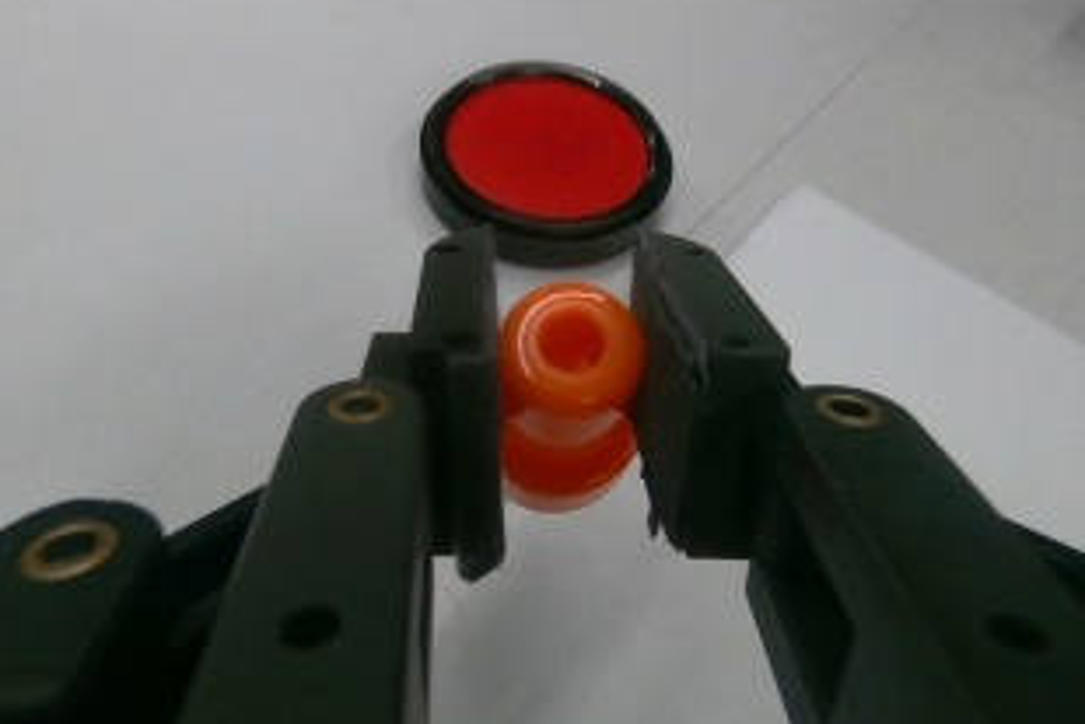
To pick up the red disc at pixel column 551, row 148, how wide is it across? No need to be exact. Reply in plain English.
The red disc at pixel column 551, row 148 has a width of 55 mm.
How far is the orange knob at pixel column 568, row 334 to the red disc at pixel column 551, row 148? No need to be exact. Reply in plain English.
A straight line from the orange knob at pixel column 568, row 334 to the red disc at pixel column 551, row 148 would be 115 mm long.
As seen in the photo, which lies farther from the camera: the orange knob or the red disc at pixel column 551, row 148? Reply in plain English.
Of the orange knob and the red disc at pixel column 551, row 148, the one farther from the camera is the red disc.
